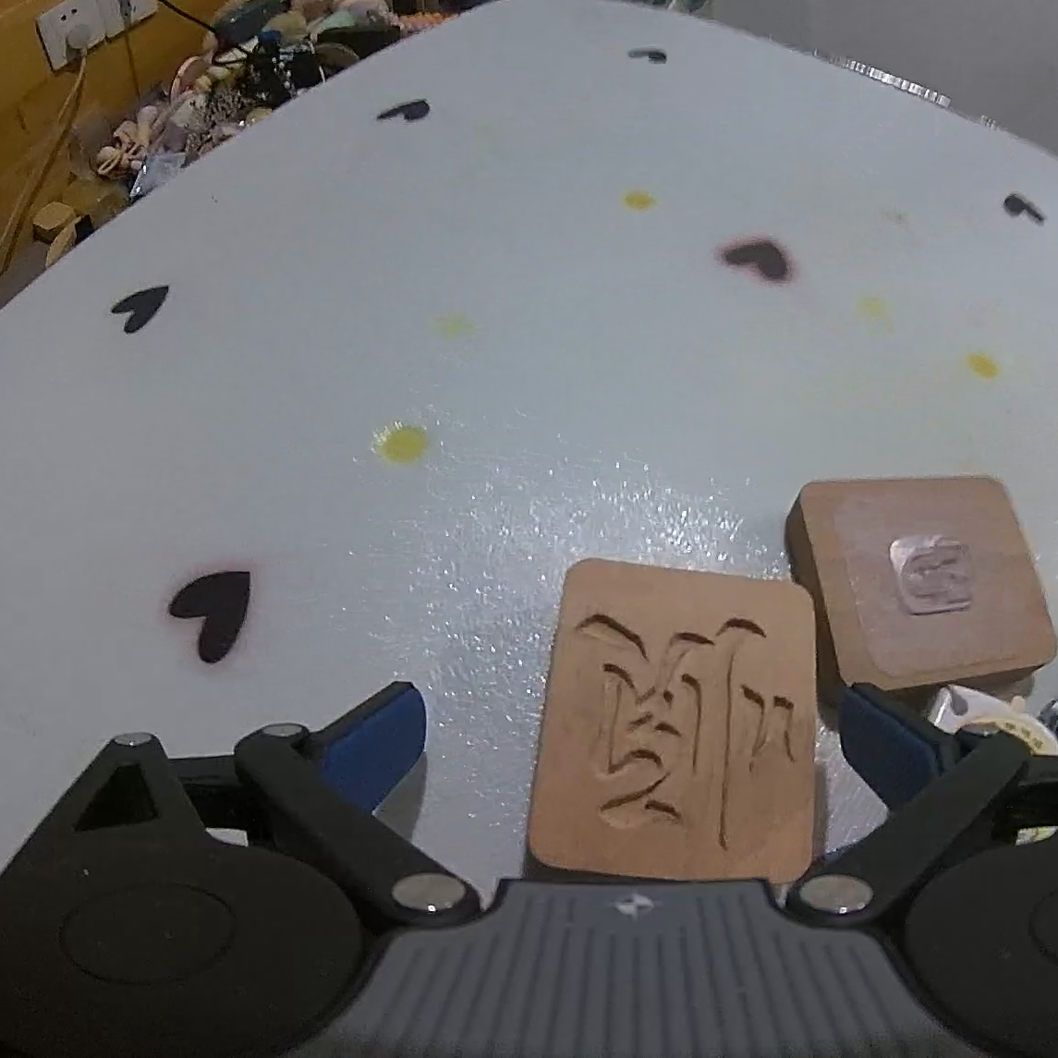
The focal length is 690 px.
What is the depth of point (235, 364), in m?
0.216
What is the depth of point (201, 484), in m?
0.191
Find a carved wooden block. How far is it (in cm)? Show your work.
Location: (681, 717)
Endpoints: (543, 711), (815, 734)
Size in the image = sqrt((815 - 543)**2 + (734 - 711)**2) = 273 px
Physical size ~ 6.2 cm
Distance = focal length * physical size / size in the image = 690 * 6.2 / 273 = 15.7 cm
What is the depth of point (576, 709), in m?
0.149
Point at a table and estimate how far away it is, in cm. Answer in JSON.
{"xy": [358, 246], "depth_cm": 24.9}
